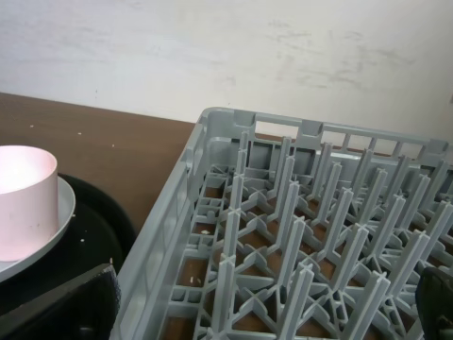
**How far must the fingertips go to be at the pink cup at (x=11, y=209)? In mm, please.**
approx. 246 millimeters

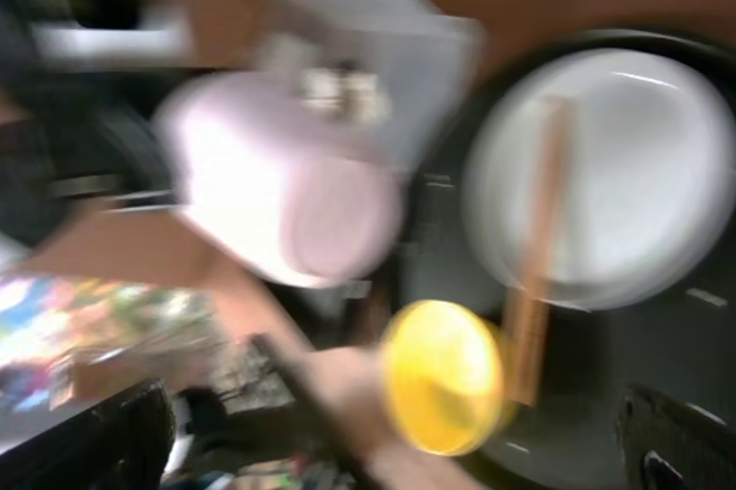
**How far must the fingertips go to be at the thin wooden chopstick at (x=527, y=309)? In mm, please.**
approx. 264 millimeters

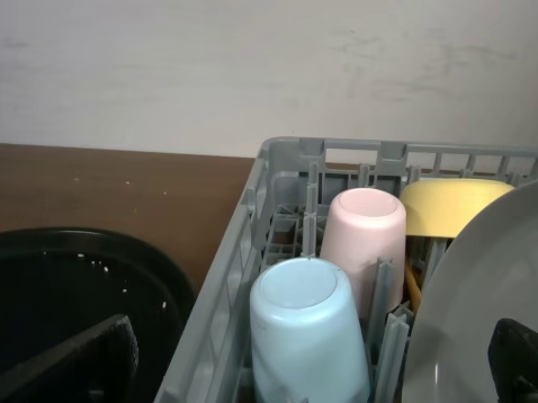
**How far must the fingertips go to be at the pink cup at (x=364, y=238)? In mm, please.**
approx. 174 millimeters

